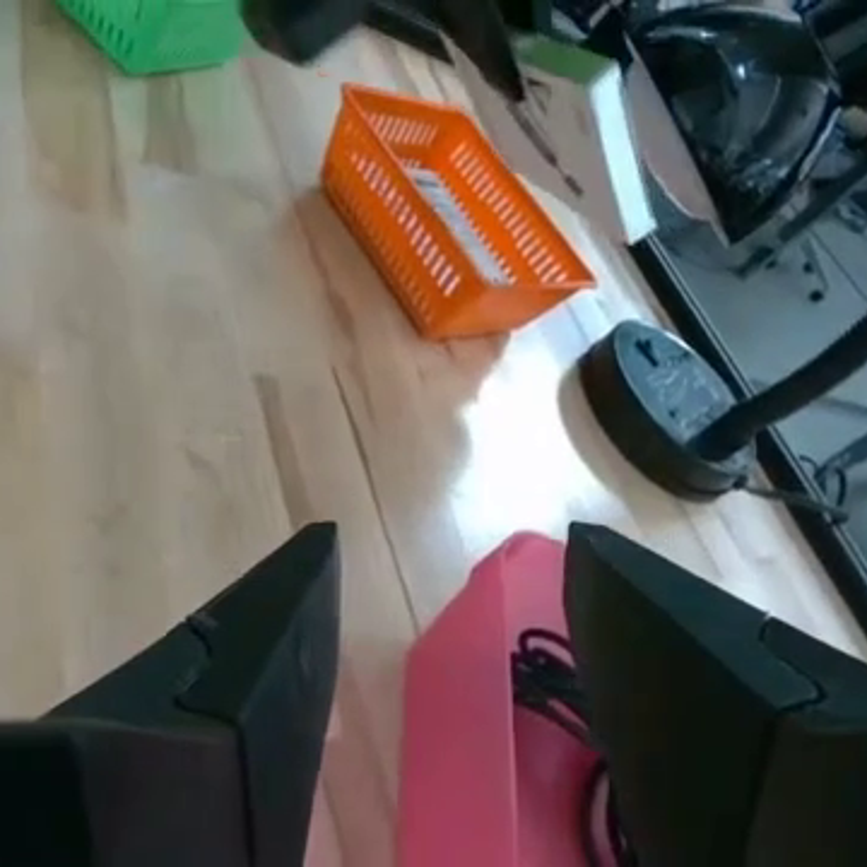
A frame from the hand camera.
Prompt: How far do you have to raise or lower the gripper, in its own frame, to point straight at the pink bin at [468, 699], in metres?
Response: down 0.108 metres

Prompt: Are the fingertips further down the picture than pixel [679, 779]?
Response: no

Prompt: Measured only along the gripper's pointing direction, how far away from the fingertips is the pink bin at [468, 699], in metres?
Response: 0.102 metres

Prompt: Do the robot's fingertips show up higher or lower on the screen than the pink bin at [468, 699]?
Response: higher

